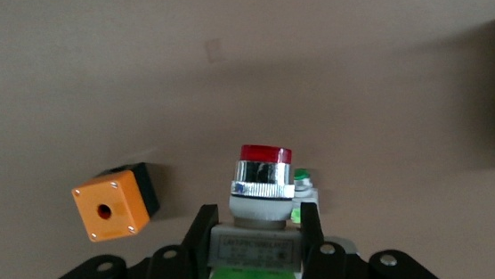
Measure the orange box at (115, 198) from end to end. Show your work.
Physical span ~ 8.9 cm
Edge pixels: (107, 172), (128, 235)
Span in the image = sqrt((128 - 107)**2 + (235 - 172)**2) = 66 px
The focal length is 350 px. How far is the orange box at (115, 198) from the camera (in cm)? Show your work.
Depth = focal length * physical span / span in the image = 350 * 8.9 / 66 = 47.2 cm
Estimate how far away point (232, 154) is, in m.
0.469
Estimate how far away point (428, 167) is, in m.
0.432
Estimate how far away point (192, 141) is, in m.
0.474
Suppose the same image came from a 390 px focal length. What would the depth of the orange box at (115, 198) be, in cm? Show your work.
Depth = focal length * physical span / span in the image = 390 * 8.9 / 66 = 52.6 cm
